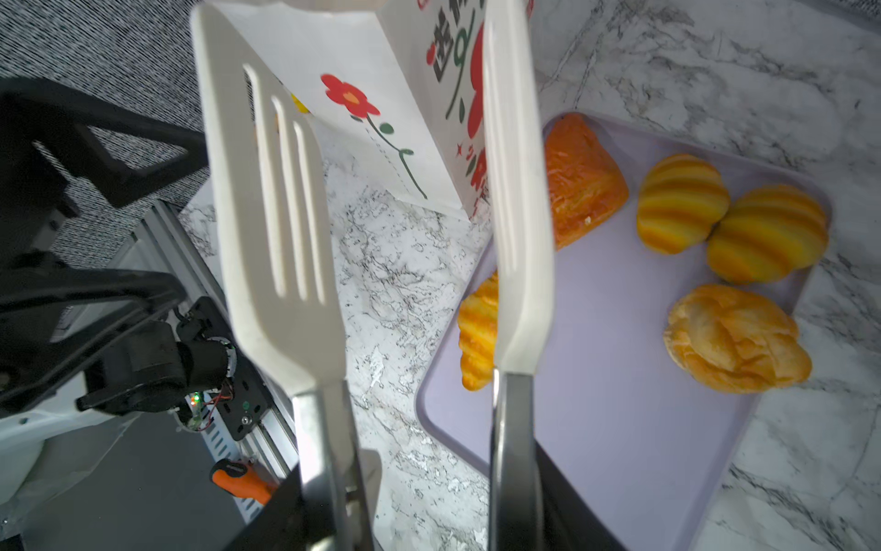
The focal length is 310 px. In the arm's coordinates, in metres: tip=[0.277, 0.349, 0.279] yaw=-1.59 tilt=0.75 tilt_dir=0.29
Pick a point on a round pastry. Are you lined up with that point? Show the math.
Round pastry: pixel (729, 335)
Going straight down, the gripper lands at: (486, 373)
Offset right in the picture ~ 0.197 m
Offset up in the picture ~ 0.031 m
Picture right, in the arm's axes = (cos(yaw), sin(yaw)) = (cos(-1.59), sin(-1.59)) = (-0.019, -1.000)
Picture up, in the arm's axes = (-sin(yaw), cos(yaw)) = (1.000, -0.019)
Move = offset right * picture right + offset up * picture up = 0.197 * (-0.019, -1.000) + 0.031 * (1.000, -0.019) = (0.027, -0.198) m
Goal = tip + move = (0.277, 0.349) + (0.027, -0.198) = (0.304, 0.151) m
Distance to move = sqrt(0.027**2 + (-0.198)**2) = 0.200 m
Lined up (within 0.02 m)? 0.200 >= 0.02, so no
